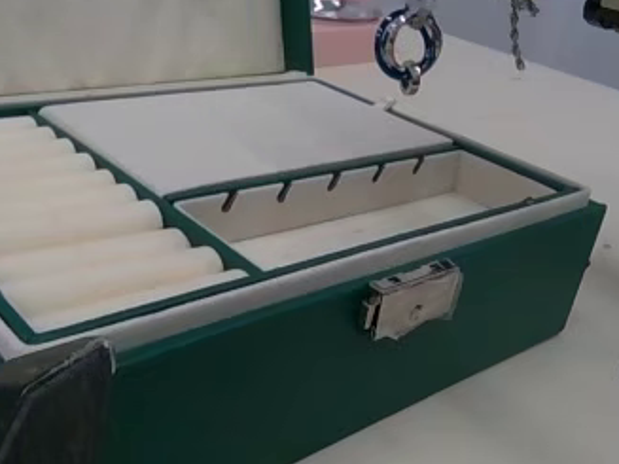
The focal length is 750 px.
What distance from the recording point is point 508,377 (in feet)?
0.907

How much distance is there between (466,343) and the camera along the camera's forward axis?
26.0 centimetres

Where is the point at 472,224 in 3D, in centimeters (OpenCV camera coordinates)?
(5.2, -0.2, 24.0)

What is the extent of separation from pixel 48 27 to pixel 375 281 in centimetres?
20.5

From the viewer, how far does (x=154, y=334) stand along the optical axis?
0.165 metres

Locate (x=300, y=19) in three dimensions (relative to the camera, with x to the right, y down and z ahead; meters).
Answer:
(-0.005, -0.112, 0.406)

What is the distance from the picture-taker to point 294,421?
207 millimetres

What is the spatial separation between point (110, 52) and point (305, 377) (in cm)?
21.1

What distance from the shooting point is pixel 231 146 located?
0.936ft

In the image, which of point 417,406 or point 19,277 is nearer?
point 19,277

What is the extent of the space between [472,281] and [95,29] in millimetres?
209

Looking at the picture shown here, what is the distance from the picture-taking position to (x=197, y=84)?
0.373 metres

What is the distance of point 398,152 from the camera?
0.306m

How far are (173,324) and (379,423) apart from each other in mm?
99

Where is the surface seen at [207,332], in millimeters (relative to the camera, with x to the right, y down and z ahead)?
(-24, 23, 171)

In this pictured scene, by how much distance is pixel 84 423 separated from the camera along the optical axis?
8.6 centimetres

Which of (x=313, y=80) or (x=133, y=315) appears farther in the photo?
(x=313, y=80)

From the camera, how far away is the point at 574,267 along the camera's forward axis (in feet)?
0.970

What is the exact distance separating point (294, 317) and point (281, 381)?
1.9 centimetres

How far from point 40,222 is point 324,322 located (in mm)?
84

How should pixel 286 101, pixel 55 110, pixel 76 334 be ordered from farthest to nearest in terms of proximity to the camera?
1. pixel 286 101
2. pixel 55 110
3. pixel 76 334

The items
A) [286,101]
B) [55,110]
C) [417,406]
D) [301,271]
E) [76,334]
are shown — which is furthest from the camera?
[286,101]
